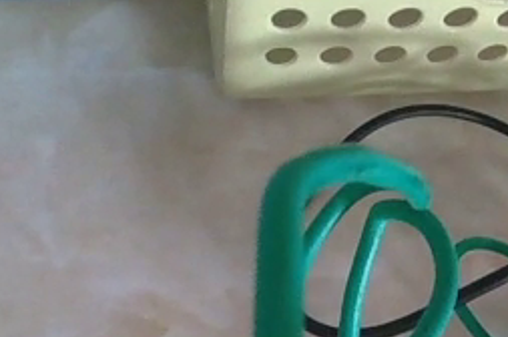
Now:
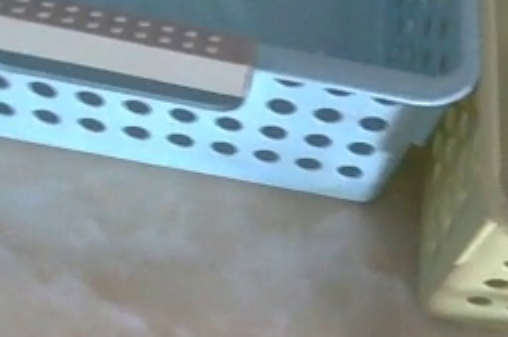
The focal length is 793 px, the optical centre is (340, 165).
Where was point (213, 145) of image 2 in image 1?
out of view
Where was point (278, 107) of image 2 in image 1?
out of view
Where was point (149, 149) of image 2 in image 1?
out of view
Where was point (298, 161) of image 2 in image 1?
out of view
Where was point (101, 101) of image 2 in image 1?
out of view
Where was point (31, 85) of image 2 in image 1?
out of view
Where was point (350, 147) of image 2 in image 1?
out of view
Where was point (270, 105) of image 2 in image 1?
out of view
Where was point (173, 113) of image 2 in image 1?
out of view
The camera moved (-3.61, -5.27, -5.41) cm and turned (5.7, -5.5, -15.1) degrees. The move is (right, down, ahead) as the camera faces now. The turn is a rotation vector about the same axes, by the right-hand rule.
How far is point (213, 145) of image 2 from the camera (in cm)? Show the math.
Match in image 1: out of view, so can't triangulate
Depth ≈ 26.5 cm
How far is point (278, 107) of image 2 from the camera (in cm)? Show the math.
Match in image 1: out of view, so can't triangulate
Depth ≈ 24.2 cm
